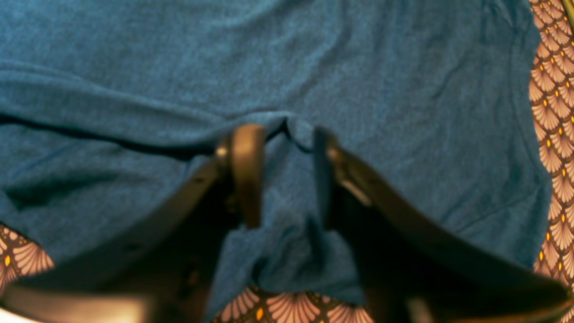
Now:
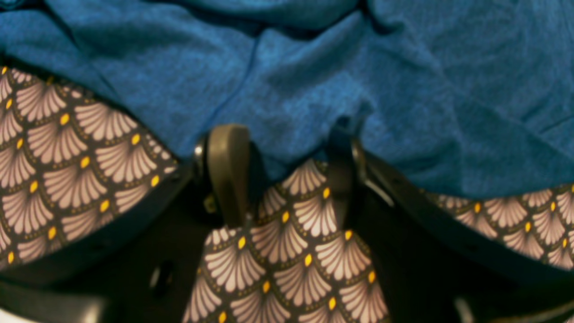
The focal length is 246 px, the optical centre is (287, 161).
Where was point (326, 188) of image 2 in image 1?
[259, 312]
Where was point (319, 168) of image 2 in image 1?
[252, 292]
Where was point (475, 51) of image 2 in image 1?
[395, 157]
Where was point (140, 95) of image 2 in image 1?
[63, 244]
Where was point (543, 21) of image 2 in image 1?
[457, 119]
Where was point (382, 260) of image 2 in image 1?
on the gripper
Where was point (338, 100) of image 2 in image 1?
[265, 224]
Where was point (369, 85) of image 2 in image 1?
[296, 201]
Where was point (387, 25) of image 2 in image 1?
[308, 146]
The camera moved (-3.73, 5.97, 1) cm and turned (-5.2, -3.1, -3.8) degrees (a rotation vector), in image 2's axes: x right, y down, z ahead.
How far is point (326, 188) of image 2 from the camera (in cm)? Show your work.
Match in image 1: (259, 312)
Lens distortion: small
With the camera's turn undone = (259, 312) rotated by (5.2, 3.1, 3.8) degrees = (265, 281)
Parallax in y = 281 − 188 = 93 px
Pixels from centre = 281 − 161 = 120 px
Depth = (focal length × move down − pixels from centre × move ahead) / parallax = (246 × 5.97 − 120 × 1) / 93 = (1468.62 − 120) / 93 = 1348.62 / 93 = 14.5 cm
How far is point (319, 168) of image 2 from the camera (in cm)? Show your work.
Match in image 1: (252, 292)
Lens distortion: small
With the camera's turn undone = (252, 292) rotated by (5.2, 3.1, 3.8) degrees = (259, 262)
Parallax in y = 262 − 168 = 94 px
Pixels from centre = 262 − 161 = 101 px
Depth = (focal length × move down − pixels from centre × move ahead) / parallax = (246 × 5.97 − 101 × 1) / 94 = (1468.62 − 101) / 94 = 1367.62 / 94 = 14.5 cm
